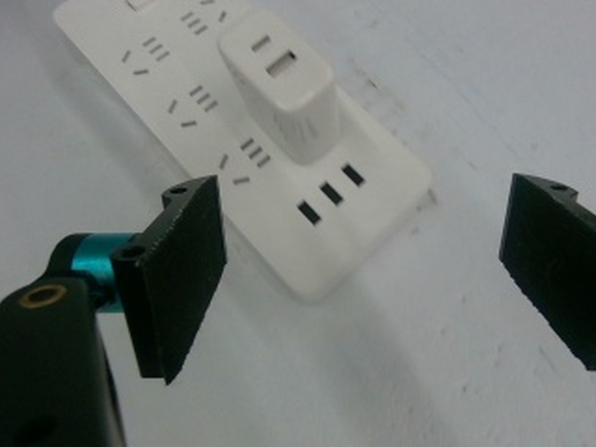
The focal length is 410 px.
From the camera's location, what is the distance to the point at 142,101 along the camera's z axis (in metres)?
0.212

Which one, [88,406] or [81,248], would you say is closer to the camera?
[88,406]

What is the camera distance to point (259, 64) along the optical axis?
159 millimetres

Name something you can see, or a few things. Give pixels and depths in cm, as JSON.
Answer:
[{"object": "charger block", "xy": [284, 86], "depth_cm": 15.6}, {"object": "power strip", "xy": [308, 196], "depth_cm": 18.8}]

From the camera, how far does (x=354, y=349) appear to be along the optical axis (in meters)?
0.194

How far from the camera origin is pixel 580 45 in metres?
0.240

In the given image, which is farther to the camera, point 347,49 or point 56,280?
point 347,49

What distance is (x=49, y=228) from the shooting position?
22.6 cm

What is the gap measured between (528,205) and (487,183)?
128 mm

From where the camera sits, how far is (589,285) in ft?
0.252

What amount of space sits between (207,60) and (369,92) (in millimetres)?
93

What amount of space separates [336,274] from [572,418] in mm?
130

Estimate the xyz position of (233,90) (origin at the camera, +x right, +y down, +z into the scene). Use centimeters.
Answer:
(-3.2, -6.8, 21.0)

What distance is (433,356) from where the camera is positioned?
190 mm

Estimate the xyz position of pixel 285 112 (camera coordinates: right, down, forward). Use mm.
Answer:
(-4, -42, 156)

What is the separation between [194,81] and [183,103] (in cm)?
1.4

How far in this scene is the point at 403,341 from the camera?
193mm

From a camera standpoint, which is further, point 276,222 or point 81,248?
point 276,222
